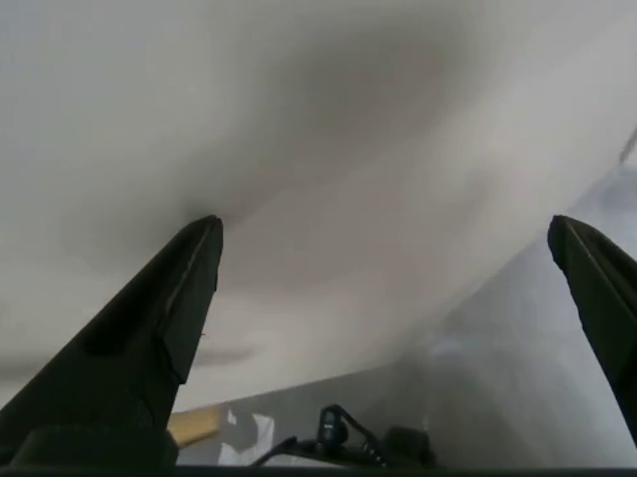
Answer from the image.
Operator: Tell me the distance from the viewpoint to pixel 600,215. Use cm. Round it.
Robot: 58 cm
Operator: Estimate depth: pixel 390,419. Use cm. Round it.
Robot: 66 cm
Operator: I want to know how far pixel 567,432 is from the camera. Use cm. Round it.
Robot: 56 cm
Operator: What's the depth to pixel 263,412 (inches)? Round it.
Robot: 30 in
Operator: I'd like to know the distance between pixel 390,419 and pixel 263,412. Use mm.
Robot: 227 mm
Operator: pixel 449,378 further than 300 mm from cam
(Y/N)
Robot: Y
